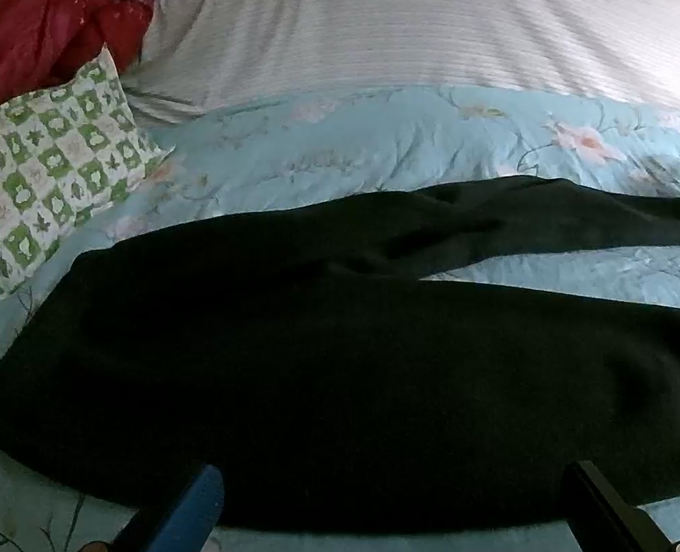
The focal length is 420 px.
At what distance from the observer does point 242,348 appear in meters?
0.225

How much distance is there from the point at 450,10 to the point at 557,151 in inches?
11.14

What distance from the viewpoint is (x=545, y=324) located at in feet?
0.707

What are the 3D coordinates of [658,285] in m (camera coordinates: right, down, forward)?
(0.231, -0.002, 0.245)

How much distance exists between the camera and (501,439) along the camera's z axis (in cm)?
16.3

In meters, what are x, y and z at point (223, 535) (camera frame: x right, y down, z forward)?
(-0.052, 0.104, 0.145)

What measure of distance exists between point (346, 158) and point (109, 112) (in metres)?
0.364

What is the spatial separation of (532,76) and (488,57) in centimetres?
7.9

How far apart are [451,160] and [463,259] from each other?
0.647ft

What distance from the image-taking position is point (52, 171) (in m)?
0.425

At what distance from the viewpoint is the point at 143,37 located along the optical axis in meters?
0.567

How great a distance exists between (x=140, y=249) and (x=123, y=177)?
328 mm

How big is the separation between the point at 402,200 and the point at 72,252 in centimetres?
33.9

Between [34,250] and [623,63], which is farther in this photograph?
[623,63]

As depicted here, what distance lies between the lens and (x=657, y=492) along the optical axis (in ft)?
0.411

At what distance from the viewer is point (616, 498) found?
0.231ft

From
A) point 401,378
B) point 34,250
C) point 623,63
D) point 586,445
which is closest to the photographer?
point 586,445

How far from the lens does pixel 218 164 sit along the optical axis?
1.730 ft

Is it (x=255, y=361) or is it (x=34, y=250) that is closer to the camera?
(x=255, y=361)

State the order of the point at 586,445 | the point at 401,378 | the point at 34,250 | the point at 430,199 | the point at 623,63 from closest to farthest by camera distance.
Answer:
the point at 586,445 < the point at 401,378 < the point at 430,199 < the point at 34,250 < the point at 623,63

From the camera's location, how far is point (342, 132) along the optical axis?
53.3 centimetres

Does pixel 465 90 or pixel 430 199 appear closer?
pixel 430 199

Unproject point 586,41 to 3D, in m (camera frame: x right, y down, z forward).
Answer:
(0.374, -0.403, 0.521)
